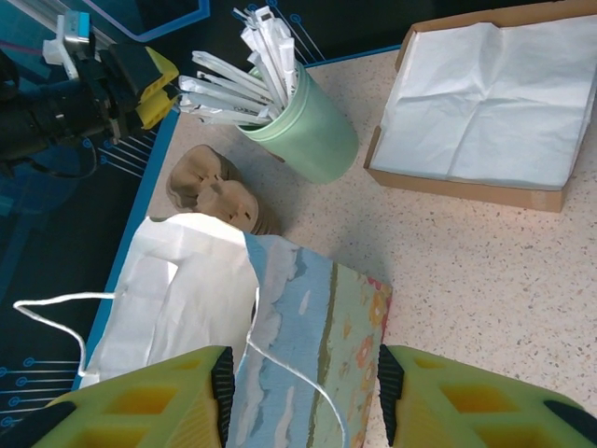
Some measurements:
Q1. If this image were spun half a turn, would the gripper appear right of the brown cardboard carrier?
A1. yes

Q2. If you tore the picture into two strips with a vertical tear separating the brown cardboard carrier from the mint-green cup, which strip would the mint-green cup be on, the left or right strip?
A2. left

